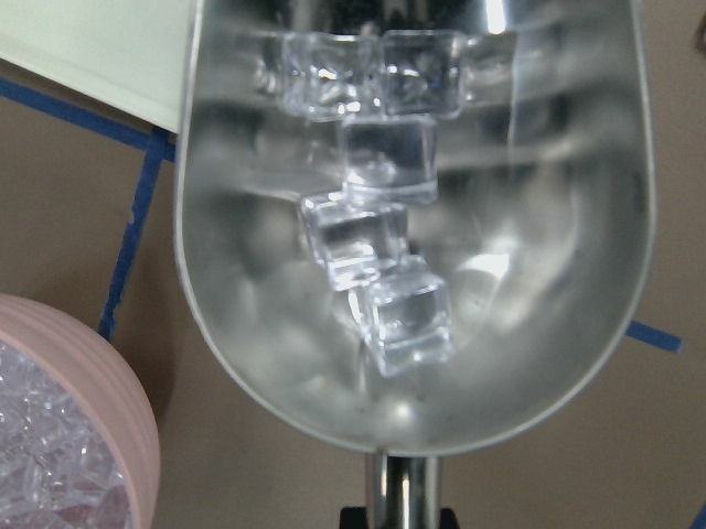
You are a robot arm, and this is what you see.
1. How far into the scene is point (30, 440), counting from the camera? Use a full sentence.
The z-distance from the camera to point (30, 440) is 26.3 cm.
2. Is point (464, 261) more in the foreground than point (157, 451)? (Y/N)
Y
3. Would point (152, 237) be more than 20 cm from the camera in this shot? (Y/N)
Y
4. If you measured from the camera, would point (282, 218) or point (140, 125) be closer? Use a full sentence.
Looking at point (282, 218) and point (140, 125), what sits nearer the lens is point (282, 218).
